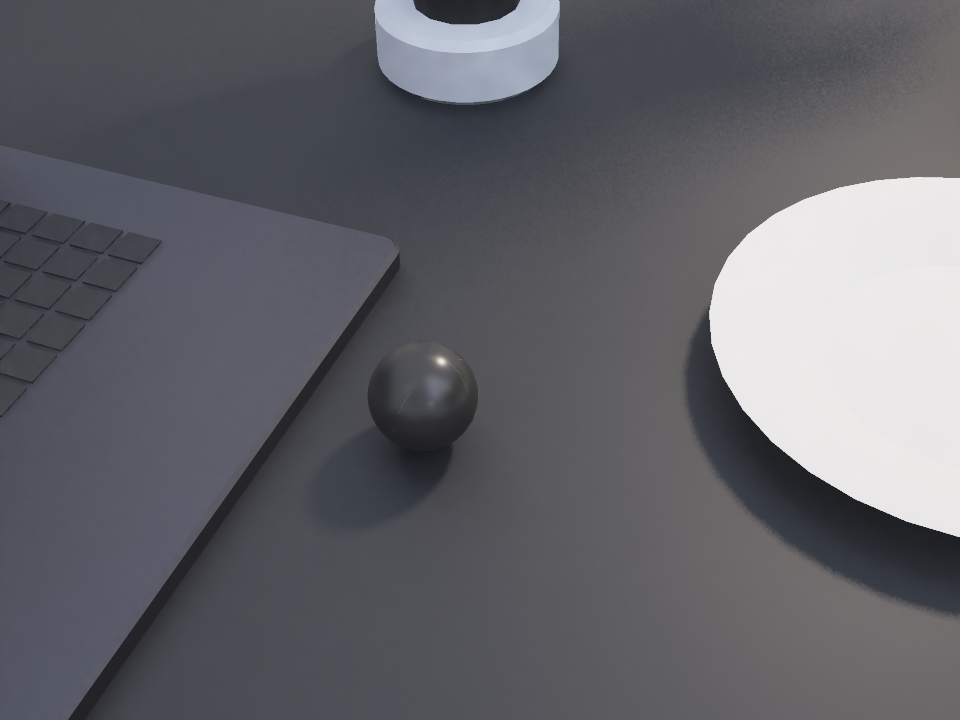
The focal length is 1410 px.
(1) Which of the two, the ball at (422, 395) or pixel (385, 252), is further from the camera?
Solution: pixel (385, 252)
(2) Say the depth of pixel (75, 314). No need to be exact.
Solution: 554 mm
(3) Does the gap between the lens and pixel (722, 319) exceed 800 mm? (yes/no)
Solution: no
(4) What's the distance from my viewpoint to pixel (931, 271)? No need to be exact.
Solution: 578 mm
(5) In this image, which is closer: pixel (382, 374) or pixel (855, 10)?
Solution: pixel (382, 374)
(6) Tell me the distance from the camera to pixel (102, 155). No need to be exact.
Solution: 658 mm
(7) what's the real distance pixel (75, 314) to the ball at (422, 395)
No need to be exact.
Solution: 158 mm
(8) Next, the distance between pixel (722, 319) and pixel (382, 374). No need to be exact.
Solution: 136 mm
